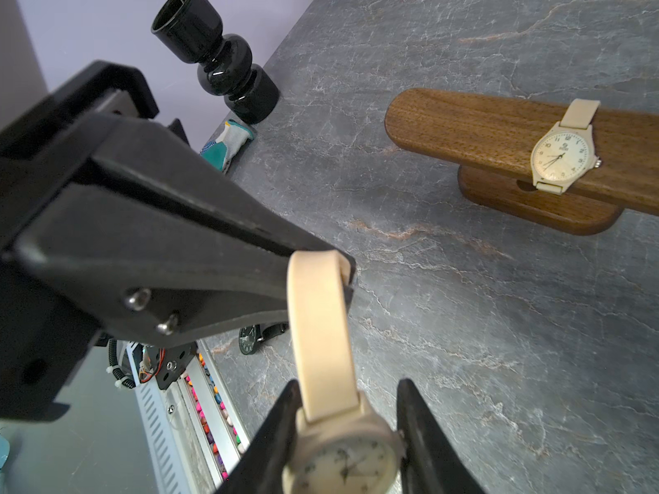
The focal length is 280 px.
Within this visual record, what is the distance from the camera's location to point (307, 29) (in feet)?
1.818

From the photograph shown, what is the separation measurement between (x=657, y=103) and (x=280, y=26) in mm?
638

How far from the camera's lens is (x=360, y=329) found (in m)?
0.284

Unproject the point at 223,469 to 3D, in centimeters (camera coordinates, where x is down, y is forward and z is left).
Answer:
(22.5, 31.5, 11.4)

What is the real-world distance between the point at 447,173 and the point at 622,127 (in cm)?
14.7

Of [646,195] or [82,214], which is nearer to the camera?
[82,214]

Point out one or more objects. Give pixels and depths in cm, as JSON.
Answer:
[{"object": "held watch", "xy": [340, 460], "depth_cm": 6.8}]

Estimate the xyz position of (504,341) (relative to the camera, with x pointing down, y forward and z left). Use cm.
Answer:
(7.2, 21.8, -14.2)

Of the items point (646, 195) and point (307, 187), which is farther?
point (307, 187)

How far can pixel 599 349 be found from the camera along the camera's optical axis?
187mm

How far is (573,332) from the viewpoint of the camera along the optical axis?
0.647 ft

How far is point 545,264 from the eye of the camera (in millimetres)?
220

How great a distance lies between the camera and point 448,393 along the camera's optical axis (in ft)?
0.741

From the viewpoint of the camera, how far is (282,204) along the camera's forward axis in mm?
409

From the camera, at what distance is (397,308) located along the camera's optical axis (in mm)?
272

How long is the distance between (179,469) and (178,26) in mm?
527

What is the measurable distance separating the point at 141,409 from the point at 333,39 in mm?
630

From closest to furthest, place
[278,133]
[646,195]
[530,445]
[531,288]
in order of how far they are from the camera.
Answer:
[646,195] → [530,445] → [531,288] → [278,133]
